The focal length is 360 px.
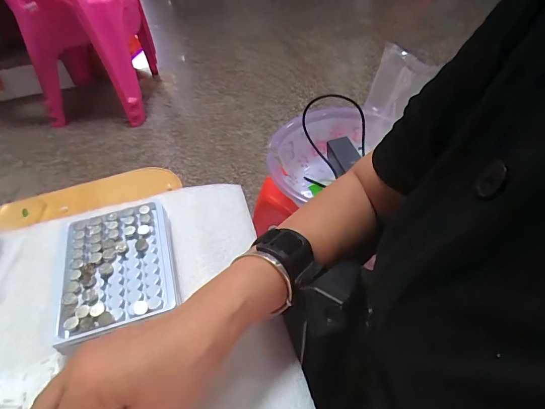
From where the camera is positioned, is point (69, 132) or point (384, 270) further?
point (69, 132)

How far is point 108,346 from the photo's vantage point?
8.36 inches

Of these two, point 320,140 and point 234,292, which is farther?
point 320,140

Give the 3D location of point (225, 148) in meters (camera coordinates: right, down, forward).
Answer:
(-0.221, -0.261, 1.703)

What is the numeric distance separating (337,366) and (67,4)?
183.9 centimetres

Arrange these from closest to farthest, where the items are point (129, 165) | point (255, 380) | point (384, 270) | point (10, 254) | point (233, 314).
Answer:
point (233, 314) < point (255, 380) < point (384, 270) < point (10, 254) < point (129, 165)

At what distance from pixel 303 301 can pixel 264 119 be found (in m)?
1.645

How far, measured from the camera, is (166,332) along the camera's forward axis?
219mm

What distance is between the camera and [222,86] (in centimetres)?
224.1

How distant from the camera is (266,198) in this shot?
2.528 ft

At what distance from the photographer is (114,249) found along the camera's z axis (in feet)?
1.097

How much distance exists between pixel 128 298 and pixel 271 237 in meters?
0.131

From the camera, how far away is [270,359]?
287 mm

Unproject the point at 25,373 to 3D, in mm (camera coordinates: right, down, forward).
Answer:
(-192, 132, 283)

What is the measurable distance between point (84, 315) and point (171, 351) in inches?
4.56

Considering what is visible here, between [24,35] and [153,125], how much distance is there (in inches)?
30.84

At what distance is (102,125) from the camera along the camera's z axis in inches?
73.25

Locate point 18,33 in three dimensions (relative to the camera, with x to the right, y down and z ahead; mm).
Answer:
(-1285, -867, 1841)

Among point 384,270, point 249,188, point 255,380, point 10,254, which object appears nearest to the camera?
point 255,380

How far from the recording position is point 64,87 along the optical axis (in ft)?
7.117

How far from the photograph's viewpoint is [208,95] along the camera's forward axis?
84.58 inches

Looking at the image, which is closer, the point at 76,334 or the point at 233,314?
the point at 233,314

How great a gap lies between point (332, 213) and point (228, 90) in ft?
6.623
